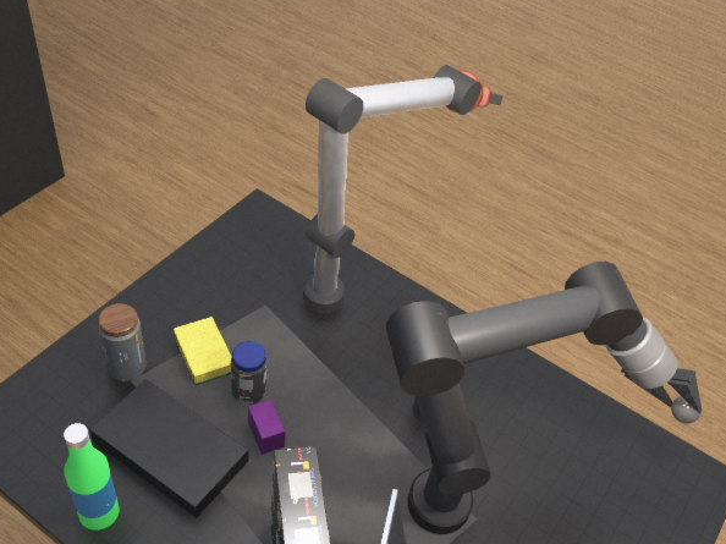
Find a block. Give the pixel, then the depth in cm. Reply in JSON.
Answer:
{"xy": [267, 427], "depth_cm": 132.9}

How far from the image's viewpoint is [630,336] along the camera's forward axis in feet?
3.655

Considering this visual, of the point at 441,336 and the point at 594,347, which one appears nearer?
the point at 441,336

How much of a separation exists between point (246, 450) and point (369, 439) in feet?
0.710

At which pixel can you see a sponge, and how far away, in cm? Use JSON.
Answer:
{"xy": [203, 351], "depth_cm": 144.2}

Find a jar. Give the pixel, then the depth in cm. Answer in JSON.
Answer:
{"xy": [121, 342], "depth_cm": 133.5}

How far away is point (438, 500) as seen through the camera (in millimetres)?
1254

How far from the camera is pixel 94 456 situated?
112.8cm

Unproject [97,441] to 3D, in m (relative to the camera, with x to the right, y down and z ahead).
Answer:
(-0.432, 0.277, 1.321)

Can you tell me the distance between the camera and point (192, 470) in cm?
127.7

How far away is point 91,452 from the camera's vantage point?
3.658 feet

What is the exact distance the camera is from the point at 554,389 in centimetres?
150.9

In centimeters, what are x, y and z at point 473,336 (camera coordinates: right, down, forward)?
(13.3, 7.8, 98.3)

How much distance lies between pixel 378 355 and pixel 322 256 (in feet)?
0.701

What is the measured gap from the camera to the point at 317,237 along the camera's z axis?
1448mm

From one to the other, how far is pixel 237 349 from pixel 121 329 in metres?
0.189

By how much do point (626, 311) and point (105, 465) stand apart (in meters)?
0.749

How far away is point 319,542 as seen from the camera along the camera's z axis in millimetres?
1029
